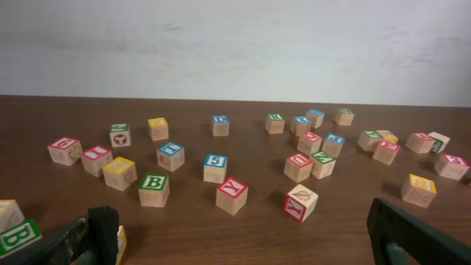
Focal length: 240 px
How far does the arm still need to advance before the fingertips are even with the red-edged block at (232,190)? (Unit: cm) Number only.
17.0
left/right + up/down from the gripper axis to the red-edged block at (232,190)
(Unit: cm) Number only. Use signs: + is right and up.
-0.3, -12.7
